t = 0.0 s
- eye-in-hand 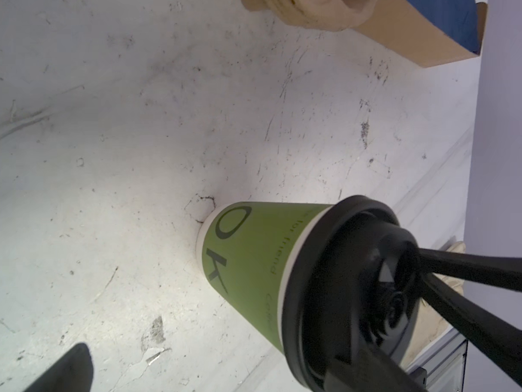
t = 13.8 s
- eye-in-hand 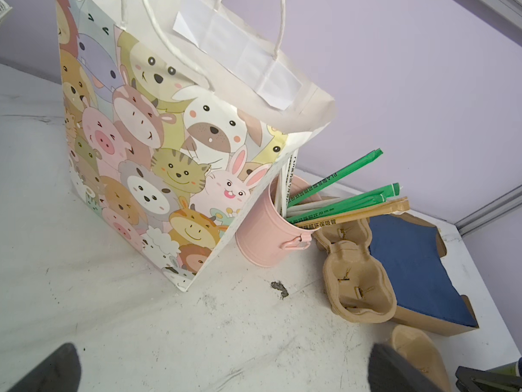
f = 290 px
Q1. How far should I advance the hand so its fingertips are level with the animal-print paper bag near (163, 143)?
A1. 17.3 cm

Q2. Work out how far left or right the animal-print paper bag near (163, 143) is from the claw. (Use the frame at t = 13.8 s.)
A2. left 5.0 cm

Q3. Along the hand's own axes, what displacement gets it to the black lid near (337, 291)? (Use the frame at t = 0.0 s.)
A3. right 4.4 cm, up 0.5 cm, forward 2.5 cm

